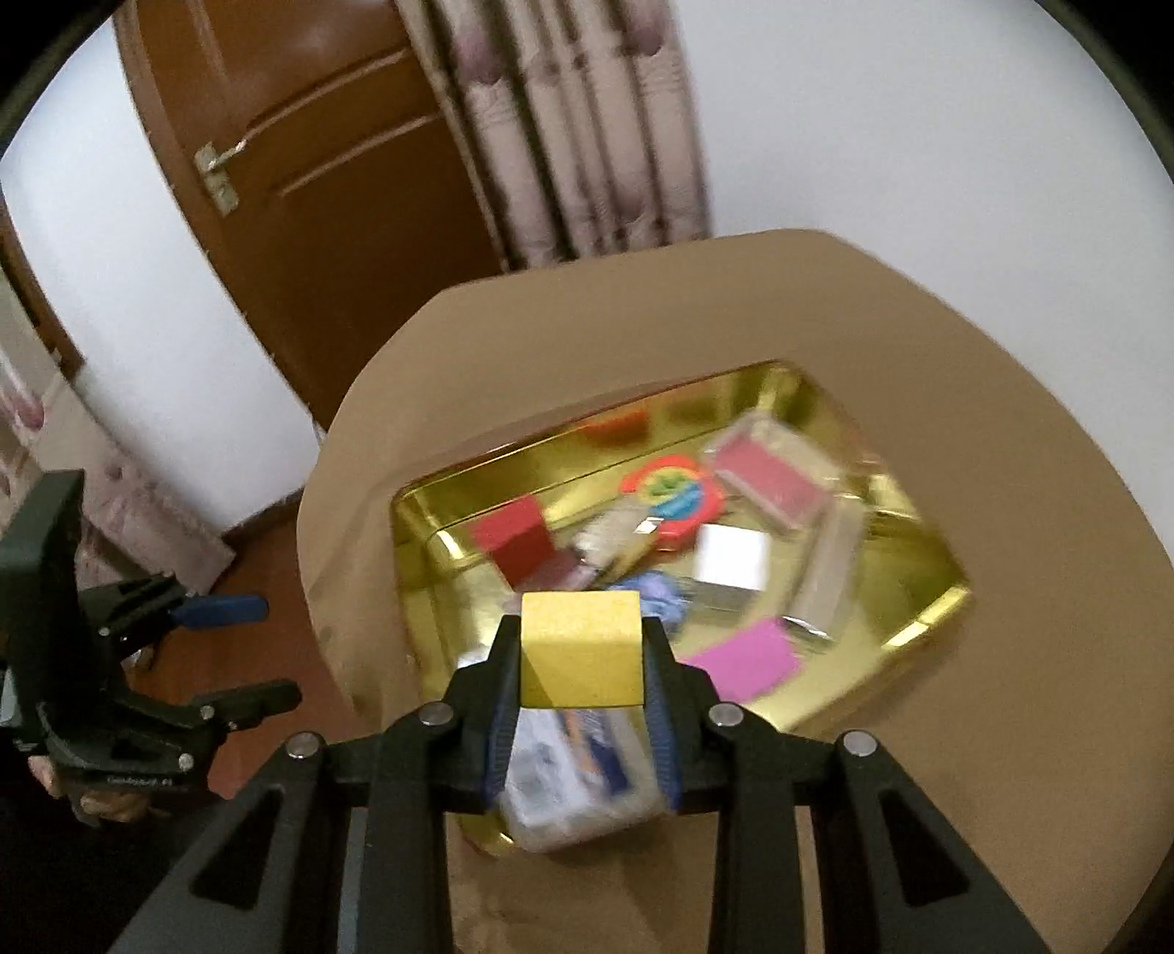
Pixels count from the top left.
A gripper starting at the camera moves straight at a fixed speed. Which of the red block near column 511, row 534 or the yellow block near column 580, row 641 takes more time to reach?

the red block

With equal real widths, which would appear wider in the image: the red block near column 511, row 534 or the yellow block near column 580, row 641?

the yellow block

